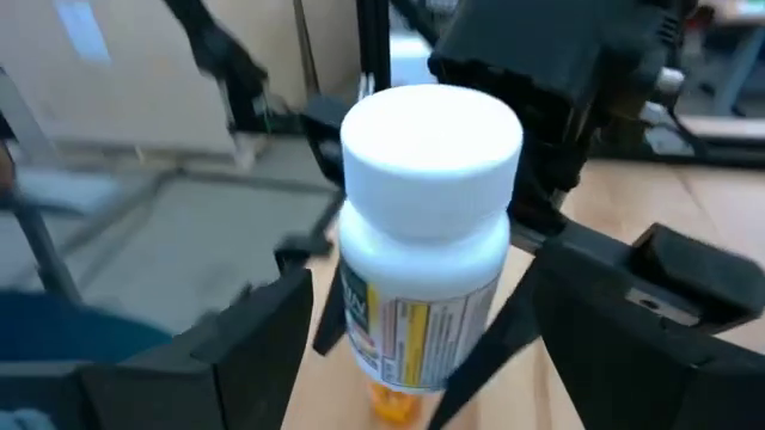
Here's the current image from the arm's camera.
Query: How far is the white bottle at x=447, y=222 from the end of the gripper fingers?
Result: The gap is 0.028 metres.
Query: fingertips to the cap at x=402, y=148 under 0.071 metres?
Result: Yes.
